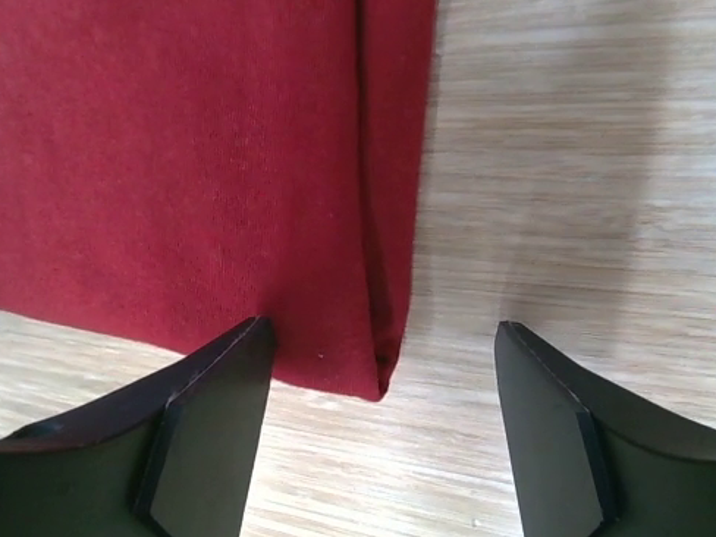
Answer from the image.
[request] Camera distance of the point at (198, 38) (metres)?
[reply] 0.141m
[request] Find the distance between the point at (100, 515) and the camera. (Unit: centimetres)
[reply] 6.5cm
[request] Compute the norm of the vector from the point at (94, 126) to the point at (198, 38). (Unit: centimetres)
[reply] 4.6cm
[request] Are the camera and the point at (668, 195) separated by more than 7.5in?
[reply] no
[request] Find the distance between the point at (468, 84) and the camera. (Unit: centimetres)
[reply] 12.8cm
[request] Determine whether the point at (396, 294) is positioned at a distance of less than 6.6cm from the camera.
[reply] no
